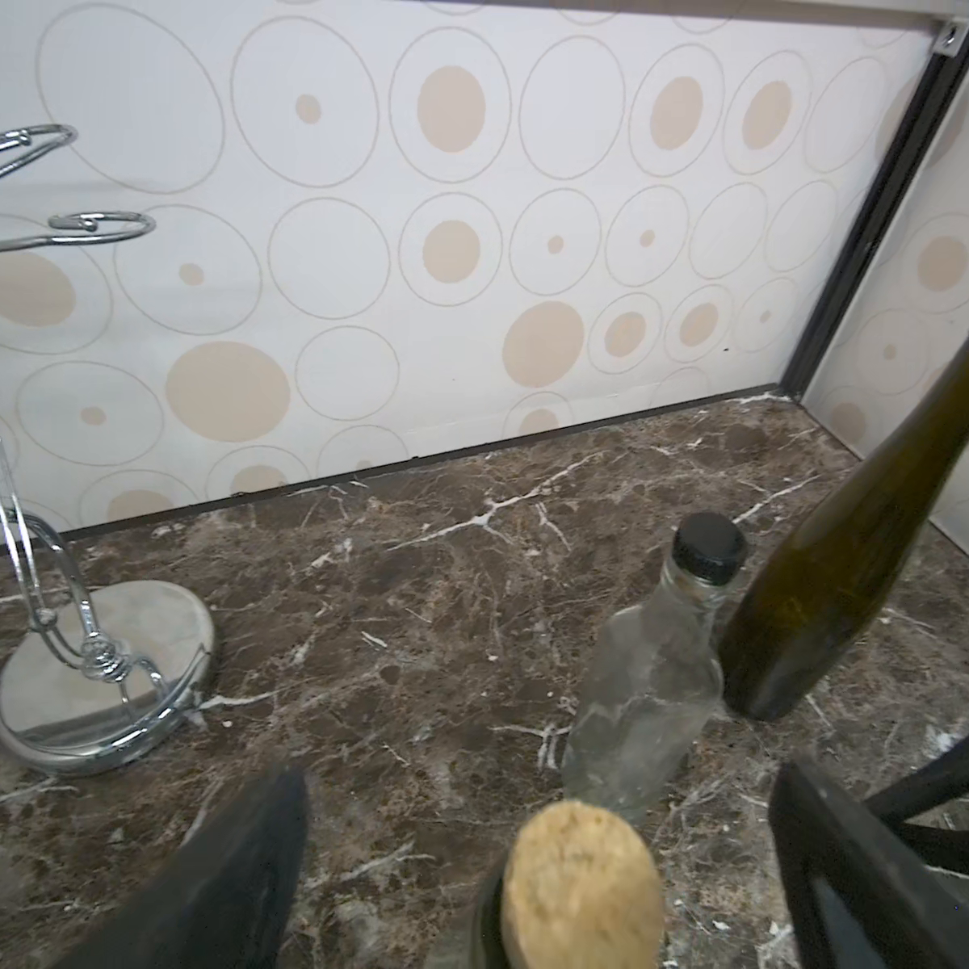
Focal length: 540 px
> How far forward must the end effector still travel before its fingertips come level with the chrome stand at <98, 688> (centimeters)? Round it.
It's 23cm.
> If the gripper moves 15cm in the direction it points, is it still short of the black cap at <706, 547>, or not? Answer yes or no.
no
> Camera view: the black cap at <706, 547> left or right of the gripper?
Confirmed: right.
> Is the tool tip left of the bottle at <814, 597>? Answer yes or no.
yes
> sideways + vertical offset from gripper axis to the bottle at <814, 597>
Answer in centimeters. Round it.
Aligning the claw with the bottle at <814, 597> in the gripper's own frame takes 18cm right and 14cm down.
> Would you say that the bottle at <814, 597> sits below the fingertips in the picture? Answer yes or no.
No.
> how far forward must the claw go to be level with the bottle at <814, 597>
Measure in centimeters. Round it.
That'd be 22cm.
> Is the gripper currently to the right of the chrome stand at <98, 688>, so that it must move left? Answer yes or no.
yes
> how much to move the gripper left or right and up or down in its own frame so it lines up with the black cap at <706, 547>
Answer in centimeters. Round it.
To line the gripper up with the black cap at <706, 547> in its own frame, it should move 7cm right and 3cm down.
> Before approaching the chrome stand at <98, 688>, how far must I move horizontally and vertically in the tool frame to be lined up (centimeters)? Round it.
It's 32cm left and 22cm down in the gripper's frame.
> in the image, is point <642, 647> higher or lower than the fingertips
Point <642, 647> is higher in the image.
